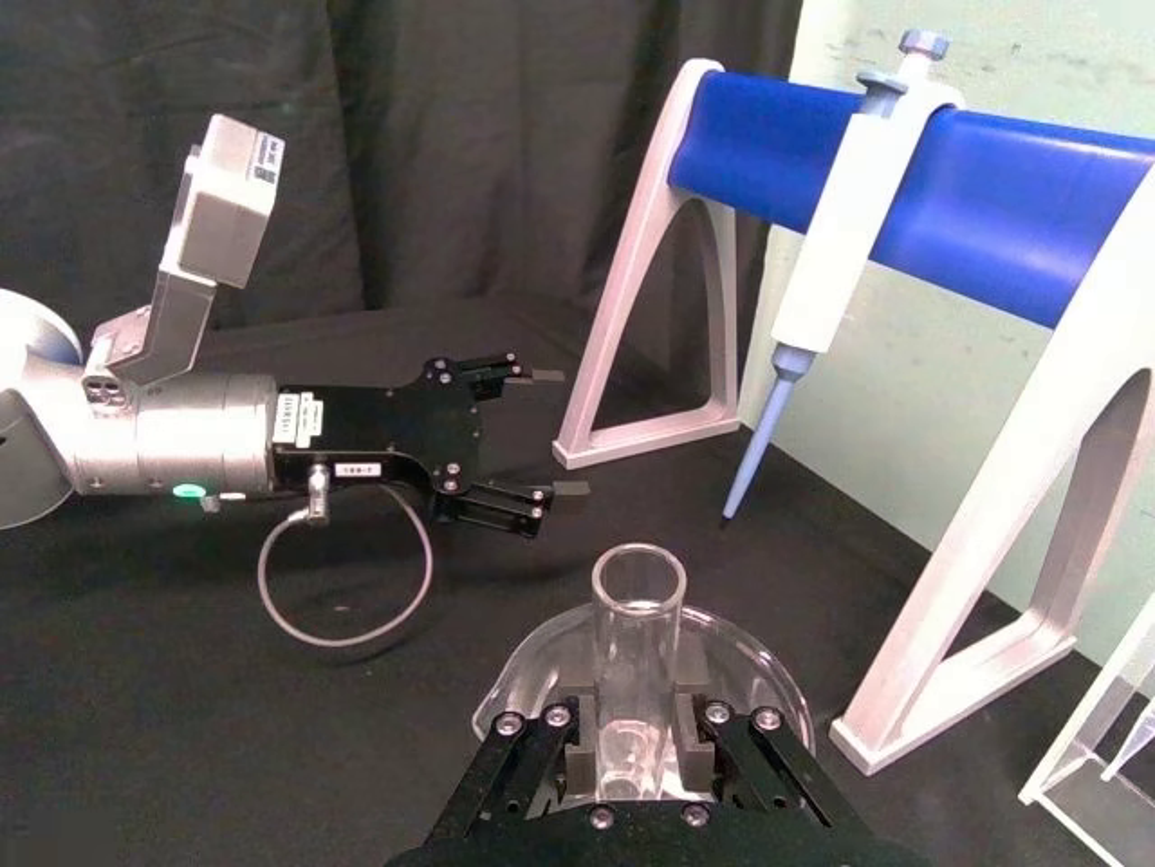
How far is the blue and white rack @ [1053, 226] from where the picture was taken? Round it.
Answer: 26 cm.
